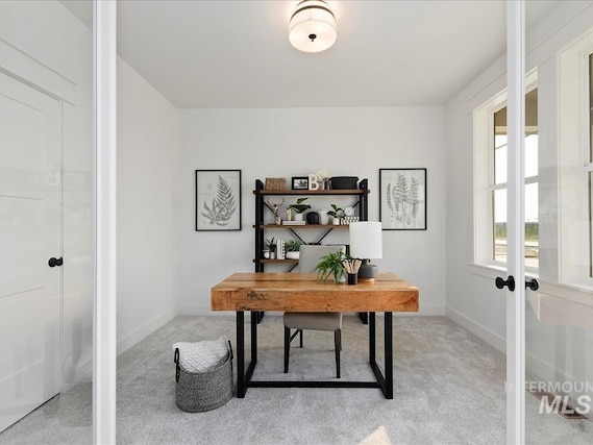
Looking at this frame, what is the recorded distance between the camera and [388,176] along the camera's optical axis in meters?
4.06

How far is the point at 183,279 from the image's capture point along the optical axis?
4.16 metres

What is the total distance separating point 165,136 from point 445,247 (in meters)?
3.75

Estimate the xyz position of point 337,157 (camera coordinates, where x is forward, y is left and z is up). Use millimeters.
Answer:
(4117, -530, 841)

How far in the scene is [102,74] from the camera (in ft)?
4.44

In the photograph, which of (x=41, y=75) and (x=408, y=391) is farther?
(x=408, y=391)

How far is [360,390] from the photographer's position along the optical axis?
220 cm

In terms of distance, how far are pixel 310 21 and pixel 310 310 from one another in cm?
187

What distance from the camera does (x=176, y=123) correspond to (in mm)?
4138

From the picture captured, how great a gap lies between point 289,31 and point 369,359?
2.66m

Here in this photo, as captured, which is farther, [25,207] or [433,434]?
[433,434]

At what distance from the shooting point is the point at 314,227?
153 inches

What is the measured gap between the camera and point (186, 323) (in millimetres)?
3757

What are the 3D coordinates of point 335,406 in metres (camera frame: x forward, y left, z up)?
(1.99, -0.24, -1.16)

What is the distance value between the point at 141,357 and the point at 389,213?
3136mm

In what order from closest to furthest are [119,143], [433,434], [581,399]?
[581,399] < [433,434] < [119,143]

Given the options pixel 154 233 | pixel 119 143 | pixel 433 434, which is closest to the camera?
pixel 433 434

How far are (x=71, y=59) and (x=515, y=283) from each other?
80.1 inches

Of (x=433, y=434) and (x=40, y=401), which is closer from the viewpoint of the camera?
(x=40, y=401)

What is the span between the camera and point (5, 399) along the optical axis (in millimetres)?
971

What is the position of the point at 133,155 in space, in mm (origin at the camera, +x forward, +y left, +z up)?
(3133, 1601, 657)

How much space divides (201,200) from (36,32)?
10.0 ft

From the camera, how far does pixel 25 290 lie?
1109 millimetres
